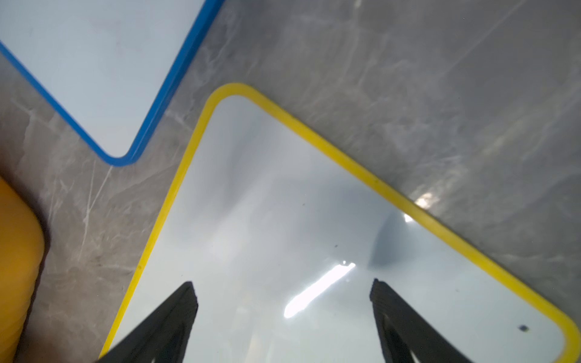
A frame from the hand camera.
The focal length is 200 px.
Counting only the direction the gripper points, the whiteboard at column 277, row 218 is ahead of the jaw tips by 3.5 cm.
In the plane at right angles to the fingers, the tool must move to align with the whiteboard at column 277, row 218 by 0.5 cm left and 1.4 cm up.
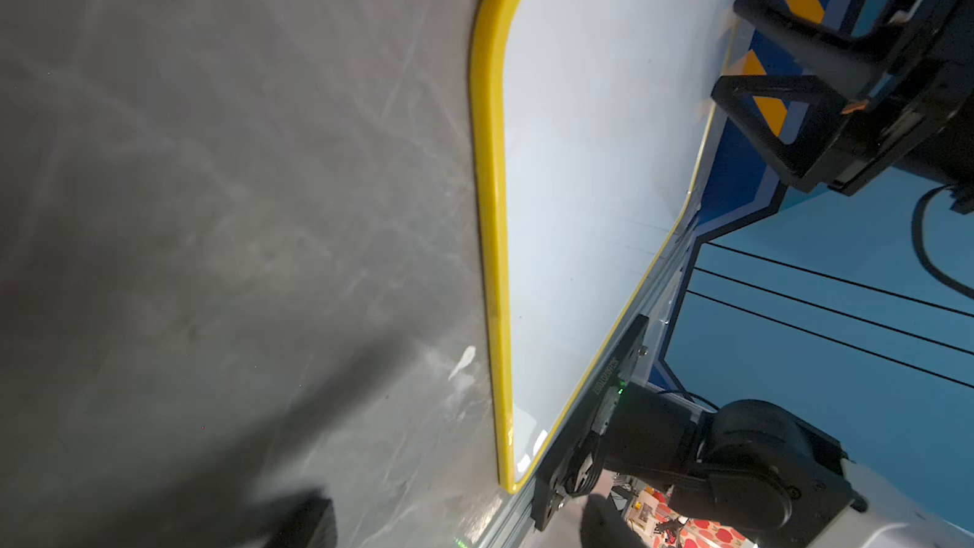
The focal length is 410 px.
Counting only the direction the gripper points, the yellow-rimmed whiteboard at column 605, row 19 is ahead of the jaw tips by 7.5 cm.
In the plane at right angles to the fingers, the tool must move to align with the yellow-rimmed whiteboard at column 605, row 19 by 4.2 cm right and 9.8 cm up.
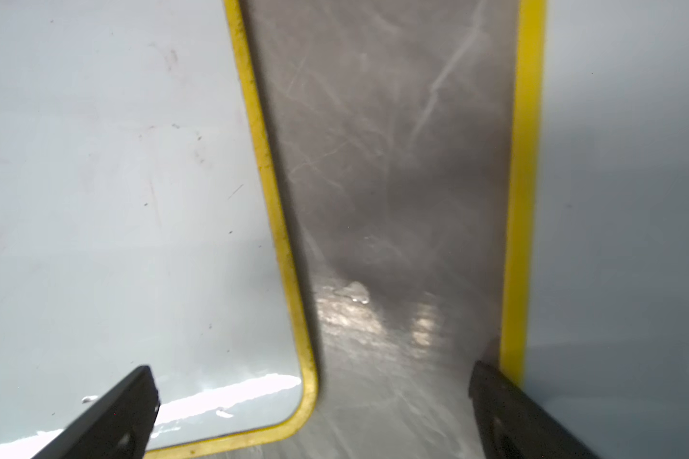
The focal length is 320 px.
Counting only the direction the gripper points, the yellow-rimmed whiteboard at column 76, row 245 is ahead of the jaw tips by 6.2 cm.
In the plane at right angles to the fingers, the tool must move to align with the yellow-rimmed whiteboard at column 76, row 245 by 11.2 cm left and 0.4 cm up.
